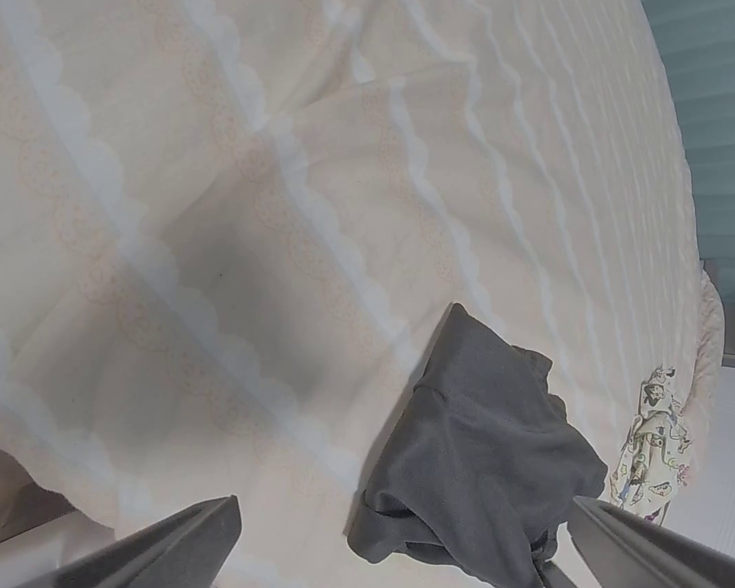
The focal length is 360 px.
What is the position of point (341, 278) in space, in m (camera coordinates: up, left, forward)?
(0.008, 0.013, 0.184)

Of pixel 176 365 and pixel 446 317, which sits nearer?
pixel 176 365

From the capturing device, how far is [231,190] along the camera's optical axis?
0.484 ft

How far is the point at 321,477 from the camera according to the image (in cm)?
17.5

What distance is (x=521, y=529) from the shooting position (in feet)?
0.77

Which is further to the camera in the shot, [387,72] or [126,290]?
[387,72]

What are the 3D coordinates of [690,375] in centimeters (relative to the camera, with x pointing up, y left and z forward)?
(-23.6, -102.4, 85.0)

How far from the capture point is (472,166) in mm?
240

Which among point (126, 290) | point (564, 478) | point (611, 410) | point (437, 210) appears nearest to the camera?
point (126, 290)

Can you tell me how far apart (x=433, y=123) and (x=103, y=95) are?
179mm

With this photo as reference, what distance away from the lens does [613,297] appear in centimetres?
42.1

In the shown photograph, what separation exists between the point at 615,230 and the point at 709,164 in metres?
1.27

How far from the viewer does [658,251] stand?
588mm

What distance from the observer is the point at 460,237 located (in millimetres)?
234

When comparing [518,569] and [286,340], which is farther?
[518,569]

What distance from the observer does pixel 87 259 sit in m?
0.12

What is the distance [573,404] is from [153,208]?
421 mm

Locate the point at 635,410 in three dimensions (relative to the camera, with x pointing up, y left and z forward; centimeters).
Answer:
(-20.7, -49.2, 52.8)

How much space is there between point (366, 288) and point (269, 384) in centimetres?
7.1

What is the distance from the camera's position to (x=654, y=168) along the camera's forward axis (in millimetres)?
581

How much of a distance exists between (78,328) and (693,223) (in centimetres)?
144.9

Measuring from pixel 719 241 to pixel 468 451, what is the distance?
1861mm

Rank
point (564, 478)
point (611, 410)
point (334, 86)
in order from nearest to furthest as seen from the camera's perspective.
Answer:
point (334, 86)
point (564, 478)
point (611, 410)
